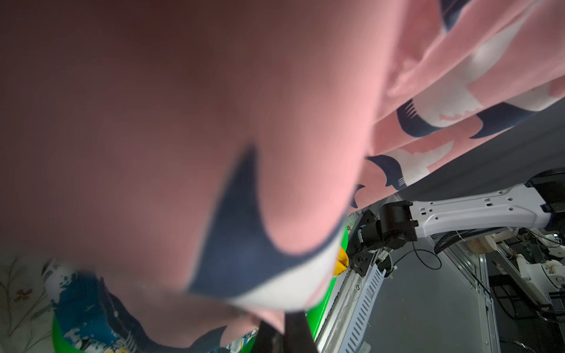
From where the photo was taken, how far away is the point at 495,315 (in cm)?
71.4

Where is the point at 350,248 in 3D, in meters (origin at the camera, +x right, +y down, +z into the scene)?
(0.175, 0.173, 0.506)

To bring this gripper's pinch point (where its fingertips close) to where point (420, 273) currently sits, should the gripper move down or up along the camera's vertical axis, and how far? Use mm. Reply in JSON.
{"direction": "down", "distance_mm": 226}

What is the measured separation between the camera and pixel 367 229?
48.0 cm

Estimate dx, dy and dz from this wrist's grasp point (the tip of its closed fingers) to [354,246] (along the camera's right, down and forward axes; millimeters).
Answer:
(183, 117, 410)

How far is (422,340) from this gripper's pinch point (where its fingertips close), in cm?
60.8

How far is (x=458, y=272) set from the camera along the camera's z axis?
27.74 inches

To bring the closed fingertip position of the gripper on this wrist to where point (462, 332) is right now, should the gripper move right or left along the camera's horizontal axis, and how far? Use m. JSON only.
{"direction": "right", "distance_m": 0.515}

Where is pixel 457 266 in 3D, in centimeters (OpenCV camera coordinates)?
(63.6, 30.8, 71.6)

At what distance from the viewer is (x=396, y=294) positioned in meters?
0.512

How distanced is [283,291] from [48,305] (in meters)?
0.230

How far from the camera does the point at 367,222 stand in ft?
1.673

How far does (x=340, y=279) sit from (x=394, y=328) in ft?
0.559

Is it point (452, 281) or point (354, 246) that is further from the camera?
point (452, 281)

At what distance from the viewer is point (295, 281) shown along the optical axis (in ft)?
0.244

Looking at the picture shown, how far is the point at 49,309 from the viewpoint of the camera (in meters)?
0.168

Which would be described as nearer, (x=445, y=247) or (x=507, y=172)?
(x=507, y=172)

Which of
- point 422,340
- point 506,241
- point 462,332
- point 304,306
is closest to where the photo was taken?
point 304,306

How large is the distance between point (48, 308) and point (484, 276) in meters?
1.204

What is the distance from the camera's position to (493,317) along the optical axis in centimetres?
67.9

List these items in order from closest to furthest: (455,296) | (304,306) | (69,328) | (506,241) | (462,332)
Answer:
(304,306)
(69,328)
(462,332)
(455,296)
(506,241)

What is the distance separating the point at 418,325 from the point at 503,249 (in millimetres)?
730

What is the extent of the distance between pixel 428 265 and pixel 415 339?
0.790 feet

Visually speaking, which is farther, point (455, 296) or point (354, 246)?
point (455, 296)

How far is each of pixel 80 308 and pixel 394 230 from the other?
48.5 centimetres

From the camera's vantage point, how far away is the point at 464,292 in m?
0.660

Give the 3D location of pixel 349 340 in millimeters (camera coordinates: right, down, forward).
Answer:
(134, 306, 393)
